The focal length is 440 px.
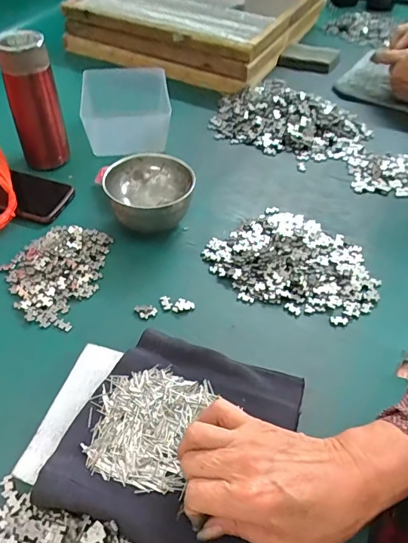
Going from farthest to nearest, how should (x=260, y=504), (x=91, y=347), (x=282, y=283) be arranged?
(x=282, y=283)
(x=91, y=347)
(x=260, y=504)

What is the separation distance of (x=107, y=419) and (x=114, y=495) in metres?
0.06

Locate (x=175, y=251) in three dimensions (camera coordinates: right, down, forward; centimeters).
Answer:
(-3.5, -2.3, 53.6)

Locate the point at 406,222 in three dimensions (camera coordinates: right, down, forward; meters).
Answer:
(0.257, -0.062, 0.590)

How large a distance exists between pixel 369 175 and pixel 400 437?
426 millimetres

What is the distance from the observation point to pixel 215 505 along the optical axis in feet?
0.90

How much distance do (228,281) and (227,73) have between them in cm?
43.6

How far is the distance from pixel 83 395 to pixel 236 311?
0.18 meters

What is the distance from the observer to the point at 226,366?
40.6 centimetres

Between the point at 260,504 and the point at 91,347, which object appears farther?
the point at 91,347

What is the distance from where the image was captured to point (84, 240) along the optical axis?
20.72 inches

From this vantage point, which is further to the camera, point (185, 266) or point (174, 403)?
point (185, 266)

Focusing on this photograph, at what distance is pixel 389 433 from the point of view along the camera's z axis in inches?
12.22

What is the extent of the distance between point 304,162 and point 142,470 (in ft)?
1.62

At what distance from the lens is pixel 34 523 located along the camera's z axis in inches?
12.19

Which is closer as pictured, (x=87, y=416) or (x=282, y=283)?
(x=87, y=416)

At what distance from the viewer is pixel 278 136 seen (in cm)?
68.5

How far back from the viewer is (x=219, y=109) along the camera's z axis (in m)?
0.74

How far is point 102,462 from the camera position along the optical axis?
0.34m

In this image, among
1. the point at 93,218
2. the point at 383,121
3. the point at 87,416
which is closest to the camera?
the point at 87,416

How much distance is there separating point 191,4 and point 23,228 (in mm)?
575

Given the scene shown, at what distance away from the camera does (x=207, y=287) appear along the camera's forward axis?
0.49 m

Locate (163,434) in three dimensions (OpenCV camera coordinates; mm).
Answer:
(-34, 137, 359)
